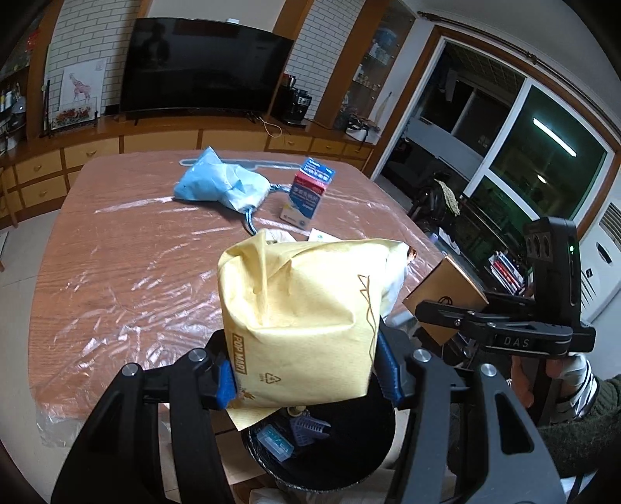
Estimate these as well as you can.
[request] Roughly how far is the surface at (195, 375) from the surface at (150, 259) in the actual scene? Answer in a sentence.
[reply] The estimated distance from the surface at (150, 259) to the surface at (195, 375) is 0.21 metres.
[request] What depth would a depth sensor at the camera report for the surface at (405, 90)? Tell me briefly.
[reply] The surface at (405, 90) sits 2.10 metres from the camera.
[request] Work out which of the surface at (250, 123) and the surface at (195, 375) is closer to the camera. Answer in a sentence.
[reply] Looking at the surface at (250, 123) and the surface at (195, 375), the camera sits closer to the surface at (195, 375).
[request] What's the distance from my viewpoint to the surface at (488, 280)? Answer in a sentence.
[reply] Measured from the camera, the surface at (488, 280) is 1.38 metres away.
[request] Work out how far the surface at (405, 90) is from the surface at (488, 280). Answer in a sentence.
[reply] The straight-line distance between the surface at (405, 90) and the surface at (488, 280) is 2.20 metres.
